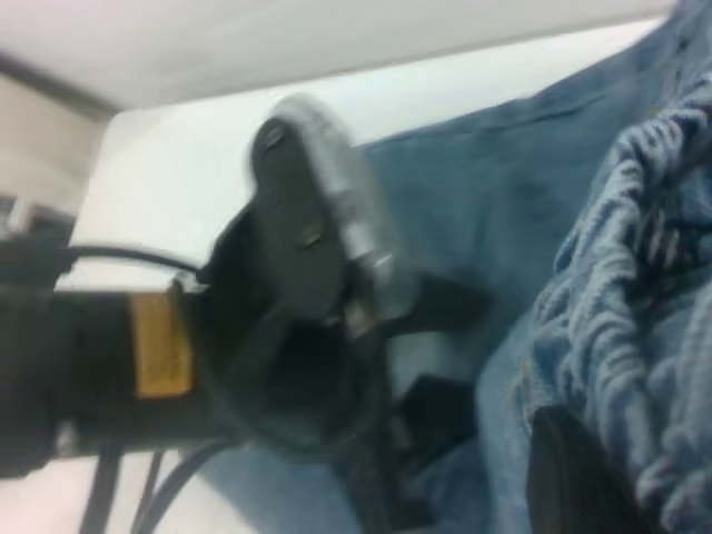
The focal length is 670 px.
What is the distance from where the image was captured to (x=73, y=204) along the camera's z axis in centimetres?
91.0

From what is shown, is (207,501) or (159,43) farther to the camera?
(159,43)

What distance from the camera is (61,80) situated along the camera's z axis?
0.85m

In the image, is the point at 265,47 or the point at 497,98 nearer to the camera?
the point at 497,98

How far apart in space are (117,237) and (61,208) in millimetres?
225

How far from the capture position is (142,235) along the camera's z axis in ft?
2.25

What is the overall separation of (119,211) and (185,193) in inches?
5.18

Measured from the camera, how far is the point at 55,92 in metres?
0.90

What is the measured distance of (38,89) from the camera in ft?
2.91

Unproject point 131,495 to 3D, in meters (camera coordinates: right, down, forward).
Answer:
(-0.176, 0.179, 0.551)

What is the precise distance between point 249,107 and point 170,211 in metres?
0.13

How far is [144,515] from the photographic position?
0.53m

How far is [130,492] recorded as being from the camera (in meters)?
0.55

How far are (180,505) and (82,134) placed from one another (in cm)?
60.5

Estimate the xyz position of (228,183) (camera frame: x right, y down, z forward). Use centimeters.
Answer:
(-10.7, -8.1, 59.8)

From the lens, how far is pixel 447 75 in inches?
17.80

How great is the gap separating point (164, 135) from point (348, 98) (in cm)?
27.4

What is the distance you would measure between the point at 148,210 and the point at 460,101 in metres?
0.38

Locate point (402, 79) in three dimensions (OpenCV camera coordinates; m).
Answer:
(0.037, -0.140, 0.488)

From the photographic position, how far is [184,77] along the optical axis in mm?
716

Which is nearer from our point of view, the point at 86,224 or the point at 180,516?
the point at 180,516
